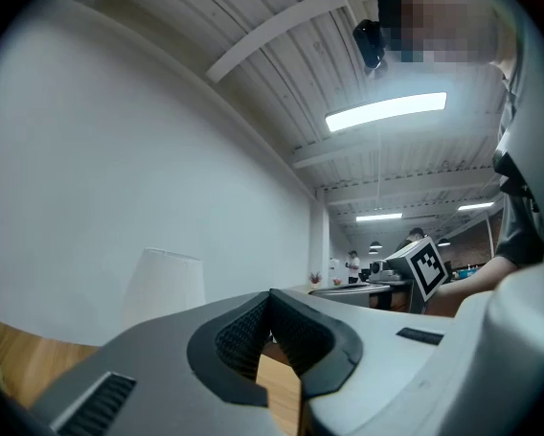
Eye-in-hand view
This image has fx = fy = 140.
In this image, the depth of the surface at (390,155) is roughly 1.9 meters.
Of the surface at (225,229) and the surface at (278,233), the shallower in depth is the surface at (225,229).
Looking through the camera, the surface at (191,211) is about 1.1 meters away.
